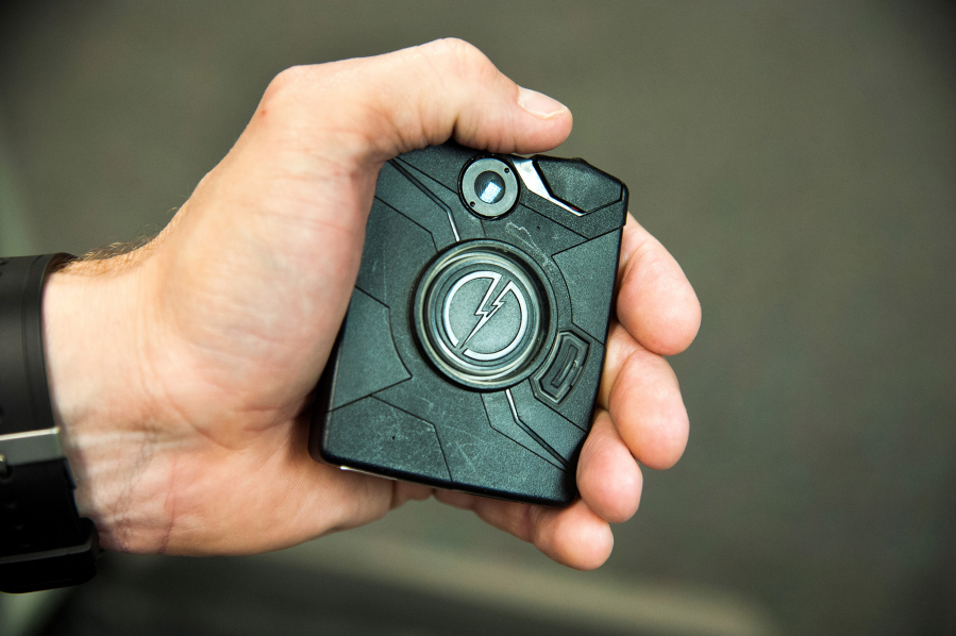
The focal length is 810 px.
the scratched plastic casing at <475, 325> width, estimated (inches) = 2.5
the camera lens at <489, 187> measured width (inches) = 0.6
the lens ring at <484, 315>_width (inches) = 1.5
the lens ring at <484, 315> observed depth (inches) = 8.2
